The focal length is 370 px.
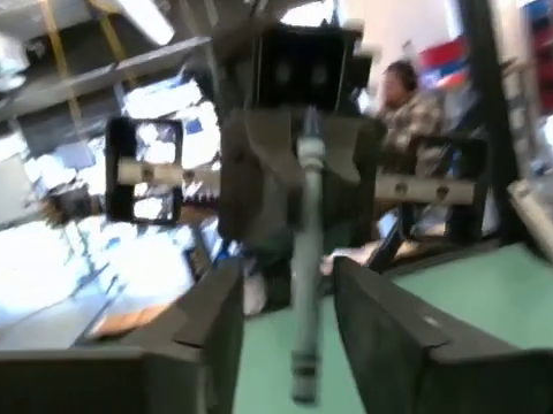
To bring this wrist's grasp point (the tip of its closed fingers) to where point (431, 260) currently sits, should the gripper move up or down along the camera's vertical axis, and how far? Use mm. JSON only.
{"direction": "down", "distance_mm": 65}

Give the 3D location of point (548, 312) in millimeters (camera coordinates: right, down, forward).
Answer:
(304, 118, 432)

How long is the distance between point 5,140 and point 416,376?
4.553m

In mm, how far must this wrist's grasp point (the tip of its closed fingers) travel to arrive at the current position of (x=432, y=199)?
122

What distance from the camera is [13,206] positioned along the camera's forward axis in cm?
364.7

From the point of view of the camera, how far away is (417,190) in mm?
198

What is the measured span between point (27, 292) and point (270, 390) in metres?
4.176

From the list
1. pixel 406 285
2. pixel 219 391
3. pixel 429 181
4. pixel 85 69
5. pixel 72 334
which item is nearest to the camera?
pixel 219 391

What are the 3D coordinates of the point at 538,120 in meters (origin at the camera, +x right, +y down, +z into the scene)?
(2.312, -0.769, 3.429)

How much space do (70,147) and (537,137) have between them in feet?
14.542

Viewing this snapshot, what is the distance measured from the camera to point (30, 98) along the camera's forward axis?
3577mm

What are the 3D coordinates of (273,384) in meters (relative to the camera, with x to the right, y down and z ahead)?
(-0.004, 0.208, 0.433)

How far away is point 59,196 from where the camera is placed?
3649mm

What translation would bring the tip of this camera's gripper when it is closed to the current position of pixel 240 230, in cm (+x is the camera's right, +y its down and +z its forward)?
(-2.2, -0.8, 7.9)

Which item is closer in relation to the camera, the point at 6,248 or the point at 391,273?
the point at 391,273

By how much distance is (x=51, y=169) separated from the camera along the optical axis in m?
3.699

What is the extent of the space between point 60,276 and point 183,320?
4365 millimetres

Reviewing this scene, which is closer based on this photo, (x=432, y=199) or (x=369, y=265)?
(x=432, y=199)

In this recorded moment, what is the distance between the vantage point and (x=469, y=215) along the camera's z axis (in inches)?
8.07

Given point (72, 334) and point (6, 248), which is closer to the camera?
point (72, 334)

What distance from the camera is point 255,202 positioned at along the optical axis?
6.96 inches

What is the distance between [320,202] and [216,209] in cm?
6.8

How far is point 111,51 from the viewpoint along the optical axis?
3557 millimetres

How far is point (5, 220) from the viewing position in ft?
11.913

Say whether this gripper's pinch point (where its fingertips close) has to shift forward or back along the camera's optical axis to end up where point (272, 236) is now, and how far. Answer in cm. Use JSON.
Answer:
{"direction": "forward", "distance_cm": 5.5}

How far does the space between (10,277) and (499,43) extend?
14.651 feet

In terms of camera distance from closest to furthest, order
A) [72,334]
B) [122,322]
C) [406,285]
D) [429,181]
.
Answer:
[429,181] → [406,285] → [122,322] → [72,334]
